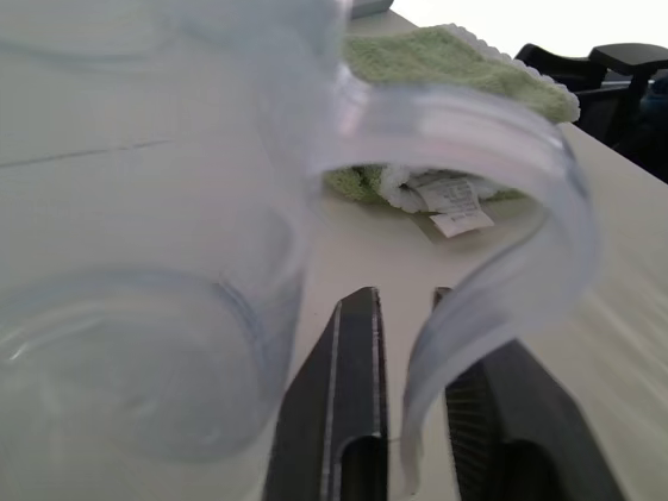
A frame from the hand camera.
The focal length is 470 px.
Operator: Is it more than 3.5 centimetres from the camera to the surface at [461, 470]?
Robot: Yes.
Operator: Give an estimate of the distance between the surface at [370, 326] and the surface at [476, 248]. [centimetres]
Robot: That's roughly 13.9 centimetres.
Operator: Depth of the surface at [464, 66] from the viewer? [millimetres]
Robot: About 298 millimetres.
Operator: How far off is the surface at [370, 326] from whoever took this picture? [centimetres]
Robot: The surface at [370, 326] sits about 7.5 centimetres away.
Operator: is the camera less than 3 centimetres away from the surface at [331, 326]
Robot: No.
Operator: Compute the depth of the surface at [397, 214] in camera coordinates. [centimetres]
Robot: About 20.8 centimetres.
